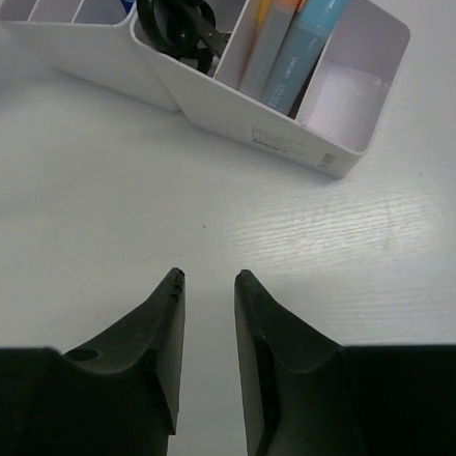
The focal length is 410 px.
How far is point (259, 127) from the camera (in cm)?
27.6
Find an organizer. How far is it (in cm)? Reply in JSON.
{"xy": [60, 6], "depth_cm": 29.6}
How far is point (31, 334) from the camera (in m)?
0.34
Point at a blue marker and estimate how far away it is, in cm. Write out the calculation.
Pixel: (311, 27)
Endpoints: (292, 21), (326, 40)
Apparent size = √((326 − 292)² + (40 − 21)²) = 39 px
Physical size ≈ 2.3 cm
Distance = focal length × physical size / apparent size = 410 × 2.3 / 39 = 24.2 cm
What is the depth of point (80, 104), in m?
0.36
